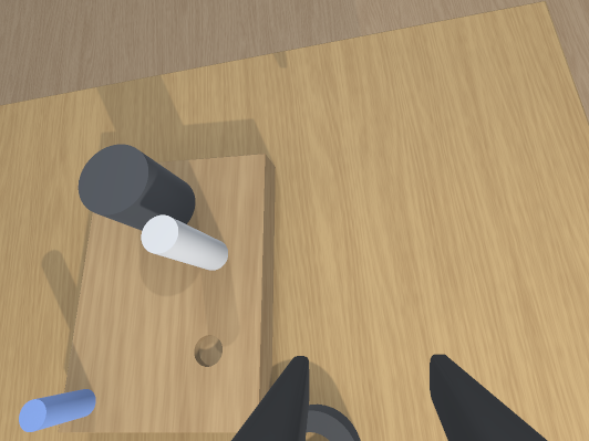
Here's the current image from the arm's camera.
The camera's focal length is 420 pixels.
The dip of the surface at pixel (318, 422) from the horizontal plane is 0 deg.
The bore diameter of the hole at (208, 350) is 0.017 metres.
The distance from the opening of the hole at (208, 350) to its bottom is 0.007 metres.
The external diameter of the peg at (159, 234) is 0.018 metres.
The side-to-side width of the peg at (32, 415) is 0.014 metres.
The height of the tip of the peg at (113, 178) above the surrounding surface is 0.054 metres.
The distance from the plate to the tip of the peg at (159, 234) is 0.062 metres.
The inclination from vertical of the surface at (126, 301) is 90 deg.
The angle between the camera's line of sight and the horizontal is 71 deg.
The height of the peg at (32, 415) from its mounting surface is 0.036 metres.
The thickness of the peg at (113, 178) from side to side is 0.039 metres.
